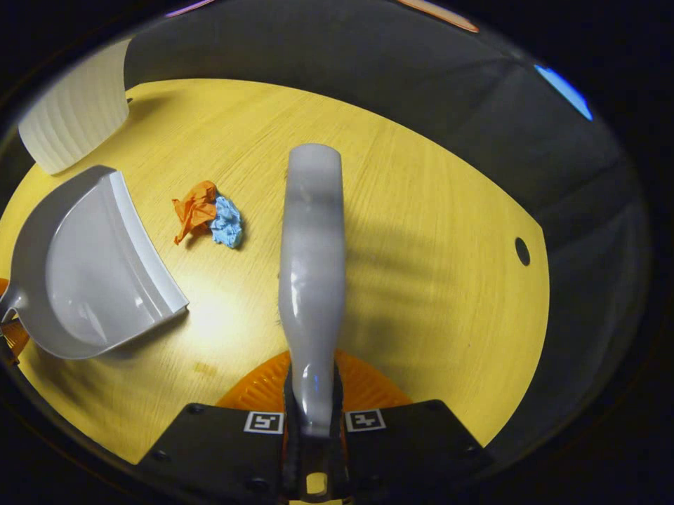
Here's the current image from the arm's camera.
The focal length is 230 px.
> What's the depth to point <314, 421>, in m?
0.072
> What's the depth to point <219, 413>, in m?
0.052
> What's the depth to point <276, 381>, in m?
0.084
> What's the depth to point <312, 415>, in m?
0.074
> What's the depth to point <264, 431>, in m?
0.048
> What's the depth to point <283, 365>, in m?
0.098
